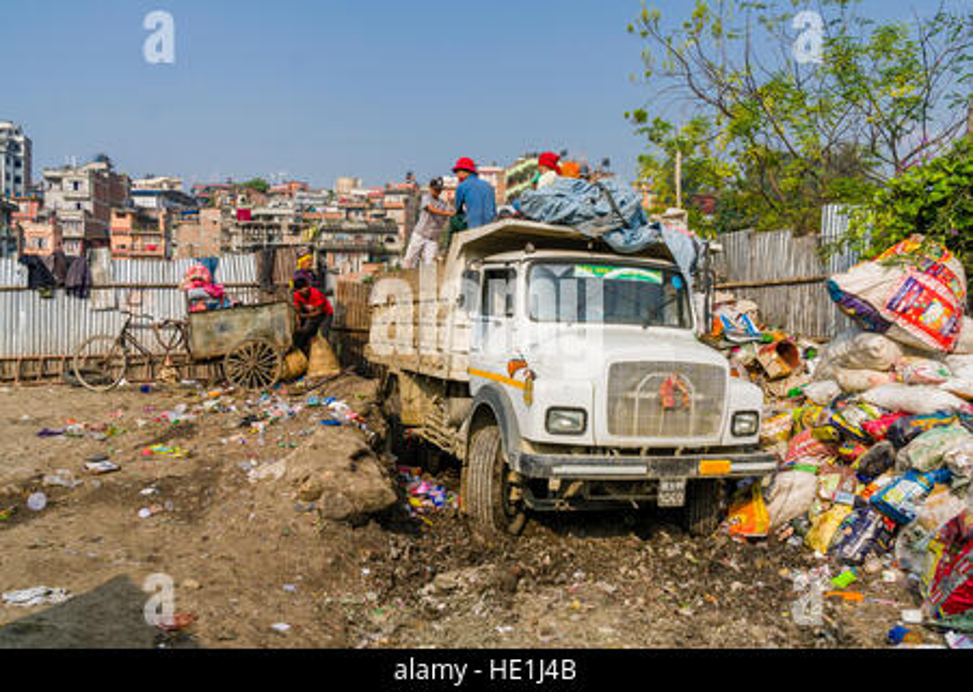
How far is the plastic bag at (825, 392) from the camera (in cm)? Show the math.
Edges: (804, 392), (842, 392)
Physical span ≈ 36.4 cm
Apparent span = 842 - 804 = 38 px
Focal length ≈ 720 px
Depth = focal length * physical span / apparent span = 720 * 36.4 / 38 = 689.7 cm
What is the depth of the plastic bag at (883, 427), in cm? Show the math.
Edges: (867, 434), (908, 414)
Physical span ≈ 37.6 cm
Apparent span = sqrt((908 - 867)^2 + (434 - 414)^2) = 46 px
Depth = focal length * physical span / apparent span = 720 * 37.6 / 46 = 588.5 cm
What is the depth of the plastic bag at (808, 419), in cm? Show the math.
Edges: (793, 414), (826, 414)
Physical span ≈ 31.8 cm
Apparent span = 826 - 793 = 33 px
Depth = focal length * physical span / apparent span = 720 * 31.8 / 33 = 693.8 cm
